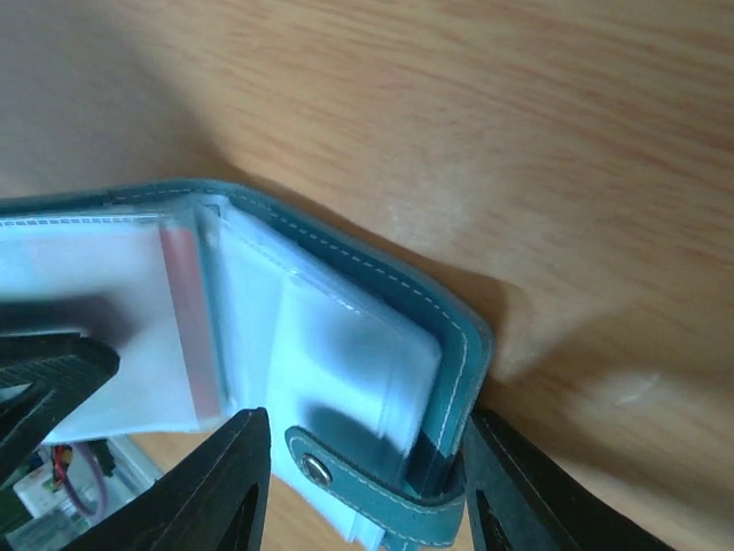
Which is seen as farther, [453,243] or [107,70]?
[107,70]

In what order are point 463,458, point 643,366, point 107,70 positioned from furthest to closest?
point 107,70
point 463,458
point 643,366

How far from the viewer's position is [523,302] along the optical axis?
3.12 inches

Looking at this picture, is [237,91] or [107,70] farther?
[107,70]

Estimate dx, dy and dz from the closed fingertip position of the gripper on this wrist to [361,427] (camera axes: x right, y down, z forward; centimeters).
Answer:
(-0.1, 0.2, 0.8)

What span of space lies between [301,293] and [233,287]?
25mm

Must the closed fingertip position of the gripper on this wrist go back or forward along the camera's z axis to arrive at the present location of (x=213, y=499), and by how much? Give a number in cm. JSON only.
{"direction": "back", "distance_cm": 3.3}

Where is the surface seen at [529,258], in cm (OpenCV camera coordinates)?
(2.7, -0.2, 7.5)

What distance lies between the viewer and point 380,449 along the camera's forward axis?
0.334 feet

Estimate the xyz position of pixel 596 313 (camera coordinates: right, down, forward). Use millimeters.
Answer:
(37, 7, 72)

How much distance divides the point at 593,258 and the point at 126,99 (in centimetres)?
12.8

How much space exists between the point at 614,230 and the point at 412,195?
34 mm

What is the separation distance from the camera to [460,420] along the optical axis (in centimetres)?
8.9

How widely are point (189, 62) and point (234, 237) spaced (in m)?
0.042

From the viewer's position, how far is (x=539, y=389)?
0.280ft

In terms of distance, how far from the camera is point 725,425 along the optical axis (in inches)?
2.65

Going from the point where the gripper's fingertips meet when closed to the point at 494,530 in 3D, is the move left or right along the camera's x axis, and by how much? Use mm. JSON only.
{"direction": "right", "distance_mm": 22}

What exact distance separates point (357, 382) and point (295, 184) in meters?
0.046

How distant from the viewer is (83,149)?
0.161 meters

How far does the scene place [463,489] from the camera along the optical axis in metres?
0.099

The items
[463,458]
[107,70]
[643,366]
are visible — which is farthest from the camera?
[107,70]

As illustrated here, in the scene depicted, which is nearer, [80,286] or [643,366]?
[643,366]

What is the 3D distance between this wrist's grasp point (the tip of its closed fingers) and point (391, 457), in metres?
0.011

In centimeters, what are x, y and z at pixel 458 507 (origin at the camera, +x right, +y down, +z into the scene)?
(2.1, 5.3, 10.1)

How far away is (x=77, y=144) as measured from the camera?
161 millimetres

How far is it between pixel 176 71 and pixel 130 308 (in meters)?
0.060

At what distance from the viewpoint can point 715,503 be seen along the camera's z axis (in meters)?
0.074
